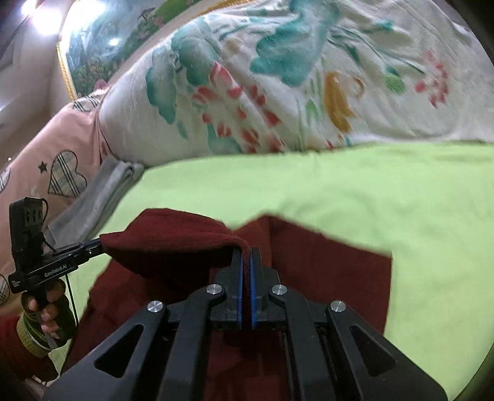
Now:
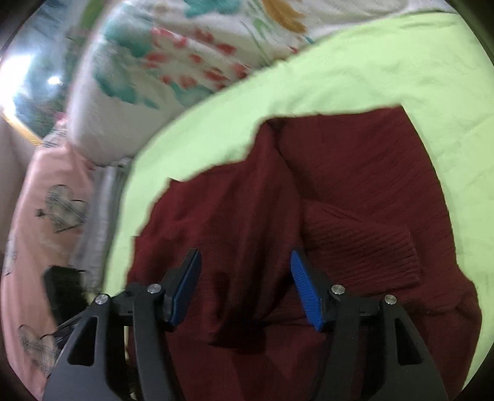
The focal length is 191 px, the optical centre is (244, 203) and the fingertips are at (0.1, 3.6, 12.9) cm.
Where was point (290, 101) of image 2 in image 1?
[303, 204]
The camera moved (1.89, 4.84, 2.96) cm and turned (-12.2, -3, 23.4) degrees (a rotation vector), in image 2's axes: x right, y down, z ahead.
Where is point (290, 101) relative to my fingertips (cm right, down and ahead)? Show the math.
In image 1: (303, 204)
Lens distortion: too large to triangulate
Depth: about 22.9 cm
Right of the camera: about 6.3 cm
Down from the camera: about -14.0 cm
From the fingertips = (right, down, depth) - fingertips = (6.3, -14.0, 22.9) - (0.1, 3.6, 12.9) = (6.2, -17.6, 10.0) cm
If I closed now, would that point be between the fingertips? no
